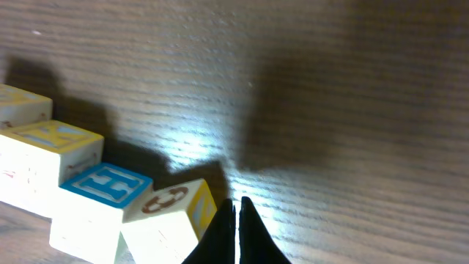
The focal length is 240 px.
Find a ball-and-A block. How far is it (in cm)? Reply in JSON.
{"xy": [49, 149], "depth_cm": 9.6}
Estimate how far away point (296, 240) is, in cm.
11.8
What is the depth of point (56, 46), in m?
0.11
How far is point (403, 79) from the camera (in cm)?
9.6
